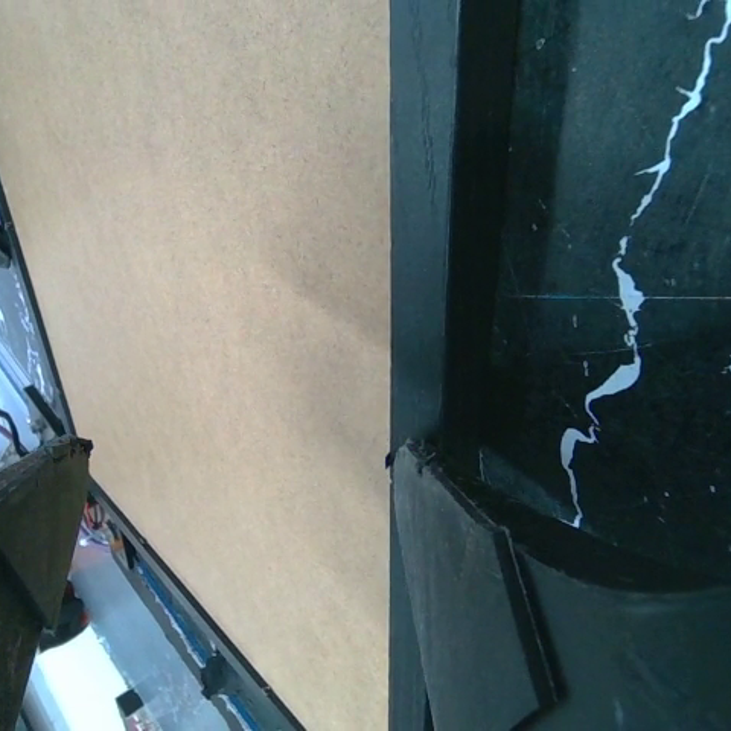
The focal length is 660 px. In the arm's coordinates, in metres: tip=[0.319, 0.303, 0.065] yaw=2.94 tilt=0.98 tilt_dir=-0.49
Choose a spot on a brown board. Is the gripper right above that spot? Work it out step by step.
Brown board: pixel (186, 118)
Where the gripper would land: (367, 386)
Offset right in the picture ≈ -0.080 m
Offset up in the picture ≈ 0.049 m
Picture right, in the arm's axes = (cos(yaw), sin(yaw)) = (cos(2.94), sin(2.94)) = (-0.980, 0.200)
Picture up, in the arm's axes = (-sin(yaw), cos(yaw)) = (-0.200, -0.980)
Move = offset right × picture right + offset up × picture up = -0.080 × (-0.980, 0.200) + 0.049 × (-0.200, -0.980) = (0.069, -0.064) m
Goal = tip + move = (0.319, 0.303) + (0.069, -0.064) = (0.388, 0.239) m
Distance to move = √(0.069² + (-0.064)²) = 0.094 m
Lined up (within 0.02 m)? 0.094 ≥ 0.02, so no
